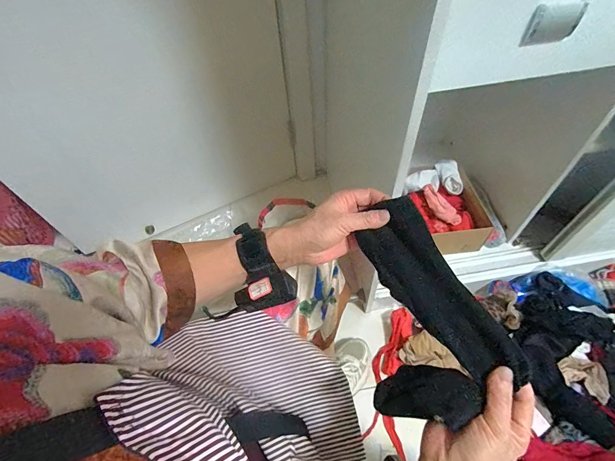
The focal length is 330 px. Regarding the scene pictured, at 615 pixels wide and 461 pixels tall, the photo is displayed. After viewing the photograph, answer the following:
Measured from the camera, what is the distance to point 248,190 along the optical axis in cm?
130.4

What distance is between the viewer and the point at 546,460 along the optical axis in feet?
2.264

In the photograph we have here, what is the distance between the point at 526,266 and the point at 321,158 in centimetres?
74.3

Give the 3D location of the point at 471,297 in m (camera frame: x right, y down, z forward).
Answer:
(0.171, 0.070, 0.344)

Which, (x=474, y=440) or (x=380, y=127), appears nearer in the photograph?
(x=474, y=440)

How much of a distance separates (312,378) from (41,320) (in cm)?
35.8

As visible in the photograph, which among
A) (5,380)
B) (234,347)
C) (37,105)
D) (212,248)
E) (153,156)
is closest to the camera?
(5,380)

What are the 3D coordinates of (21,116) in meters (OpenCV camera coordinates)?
(-0.698, -0.278, 0.803)

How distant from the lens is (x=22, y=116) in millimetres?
803

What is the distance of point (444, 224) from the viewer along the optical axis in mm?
969

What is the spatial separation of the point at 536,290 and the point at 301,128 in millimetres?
878

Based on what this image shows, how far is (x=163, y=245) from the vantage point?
38.3 cm

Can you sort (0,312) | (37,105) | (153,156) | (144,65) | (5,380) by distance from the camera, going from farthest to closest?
(153,156) > (144,65) > (37,105) > (0,312) > (5,380)

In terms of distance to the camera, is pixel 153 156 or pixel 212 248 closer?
pixel 212 248

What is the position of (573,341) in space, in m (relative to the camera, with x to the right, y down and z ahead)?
(0.652, 0.273, 0.806)

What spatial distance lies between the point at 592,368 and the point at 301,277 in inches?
29.87

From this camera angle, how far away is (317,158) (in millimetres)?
1238

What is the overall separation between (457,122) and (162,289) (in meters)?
1.107

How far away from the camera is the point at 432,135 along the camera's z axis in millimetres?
1156

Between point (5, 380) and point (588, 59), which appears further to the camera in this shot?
point (588, 59)

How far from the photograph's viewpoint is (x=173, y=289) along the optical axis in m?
0.369

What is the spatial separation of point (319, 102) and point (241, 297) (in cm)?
88.0

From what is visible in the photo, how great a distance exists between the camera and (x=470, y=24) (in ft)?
1.493
